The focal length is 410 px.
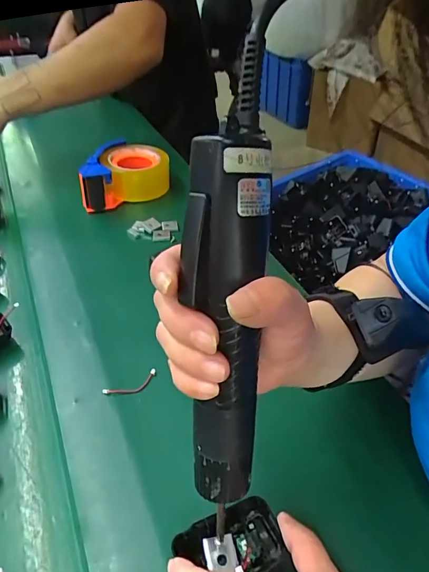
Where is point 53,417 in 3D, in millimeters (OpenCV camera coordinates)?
(-145, 118, 370)

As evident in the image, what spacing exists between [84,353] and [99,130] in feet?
1.59

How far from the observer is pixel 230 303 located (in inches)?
7.03

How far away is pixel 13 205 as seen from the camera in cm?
61.6

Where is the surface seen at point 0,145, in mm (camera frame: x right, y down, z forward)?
(-392, -257, 753)

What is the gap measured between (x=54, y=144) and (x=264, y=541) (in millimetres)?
728

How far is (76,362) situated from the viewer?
406mm

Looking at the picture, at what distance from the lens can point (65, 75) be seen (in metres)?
0.57

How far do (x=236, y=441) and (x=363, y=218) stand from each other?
83.7cm

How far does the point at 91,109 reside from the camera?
0.66 meters

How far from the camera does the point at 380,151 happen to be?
2377mm

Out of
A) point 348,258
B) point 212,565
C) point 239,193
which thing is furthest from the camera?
point 348,258

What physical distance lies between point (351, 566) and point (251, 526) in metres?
0.07

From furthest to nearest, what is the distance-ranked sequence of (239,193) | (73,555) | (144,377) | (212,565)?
(144,377) → (73,555) → (212,565) → (239,193)

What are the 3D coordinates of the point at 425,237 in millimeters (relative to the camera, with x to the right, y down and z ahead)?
(157, -36, 307)

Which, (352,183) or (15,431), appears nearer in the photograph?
(15,431)

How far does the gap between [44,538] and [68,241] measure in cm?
36.4

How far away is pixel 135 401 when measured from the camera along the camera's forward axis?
380 mm

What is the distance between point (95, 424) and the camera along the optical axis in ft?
1.18

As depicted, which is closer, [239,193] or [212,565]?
[239,193]

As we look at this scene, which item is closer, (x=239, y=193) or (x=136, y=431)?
(x=239, y=193)

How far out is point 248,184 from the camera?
0.18 meters

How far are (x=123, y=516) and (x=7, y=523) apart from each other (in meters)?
0.09
